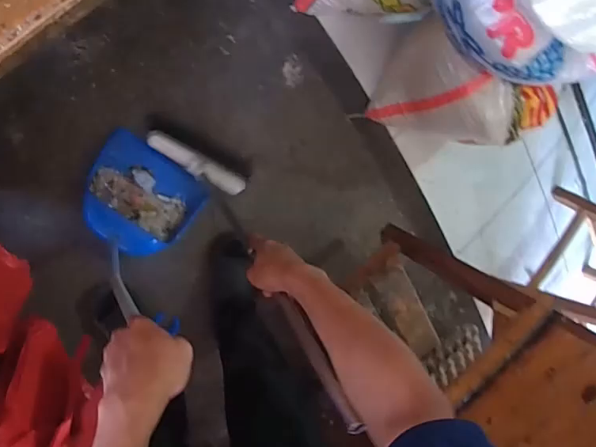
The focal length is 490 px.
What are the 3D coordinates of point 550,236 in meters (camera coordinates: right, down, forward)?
(0.844, 0.073, 1.457)

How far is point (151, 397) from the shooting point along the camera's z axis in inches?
14.45

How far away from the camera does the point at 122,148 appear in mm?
1033

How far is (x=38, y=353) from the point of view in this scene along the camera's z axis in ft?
2.071

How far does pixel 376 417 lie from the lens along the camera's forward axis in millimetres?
431

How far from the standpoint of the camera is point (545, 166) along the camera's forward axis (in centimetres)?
143.7

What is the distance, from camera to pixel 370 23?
1.087 m

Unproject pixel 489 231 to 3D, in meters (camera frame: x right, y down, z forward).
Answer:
(0.571, 0.038, 1.363)

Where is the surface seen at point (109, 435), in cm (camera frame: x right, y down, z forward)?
(-13.9, 17.6, 34.4)

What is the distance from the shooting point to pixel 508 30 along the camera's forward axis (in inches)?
27.42

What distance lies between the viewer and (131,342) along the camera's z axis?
409 millimetres

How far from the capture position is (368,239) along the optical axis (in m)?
1.275
